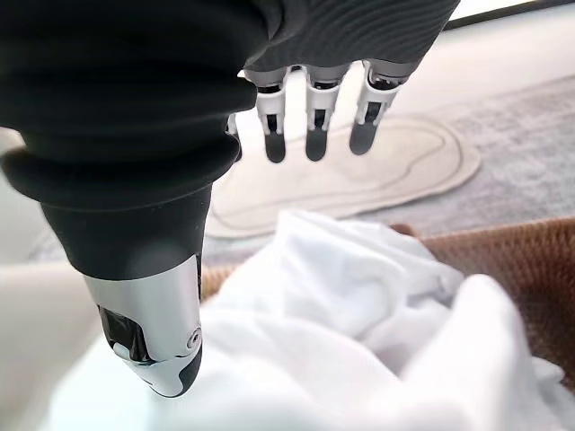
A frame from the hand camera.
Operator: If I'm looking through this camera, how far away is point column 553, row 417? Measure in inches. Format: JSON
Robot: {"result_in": 6.2}
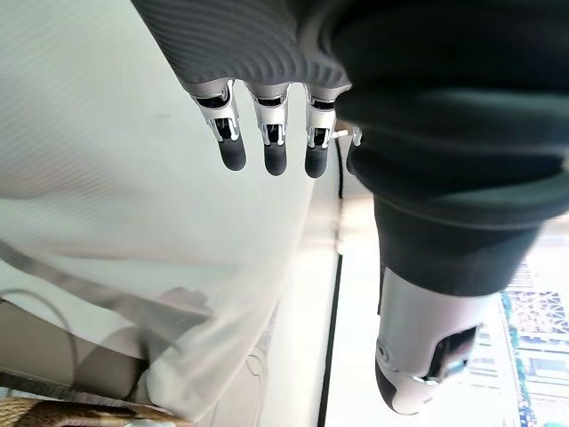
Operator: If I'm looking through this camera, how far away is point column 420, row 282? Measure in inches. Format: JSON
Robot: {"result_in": 3.3}
